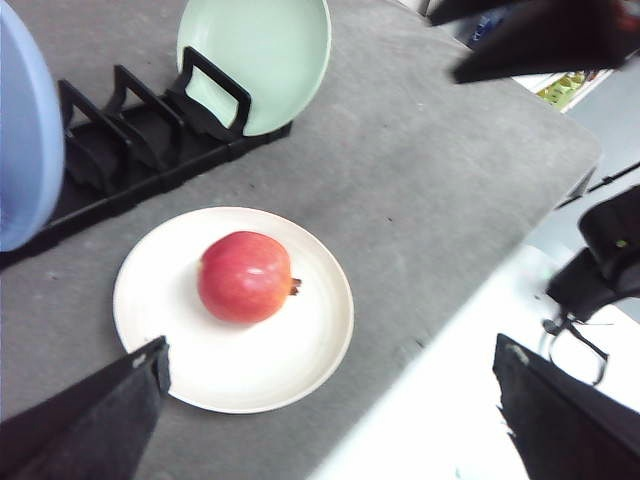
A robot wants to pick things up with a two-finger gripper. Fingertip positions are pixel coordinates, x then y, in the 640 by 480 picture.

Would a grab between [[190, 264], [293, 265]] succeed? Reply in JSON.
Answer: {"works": true}

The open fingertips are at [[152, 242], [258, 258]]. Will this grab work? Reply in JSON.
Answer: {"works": false, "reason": "finger_hits_object"}

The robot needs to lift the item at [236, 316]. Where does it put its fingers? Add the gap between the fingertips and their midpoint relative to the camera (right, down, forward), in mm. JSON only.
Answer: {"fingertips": [[192, 267], [295, 289]], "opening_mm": 90, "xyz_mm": [-76, 34, 392]}

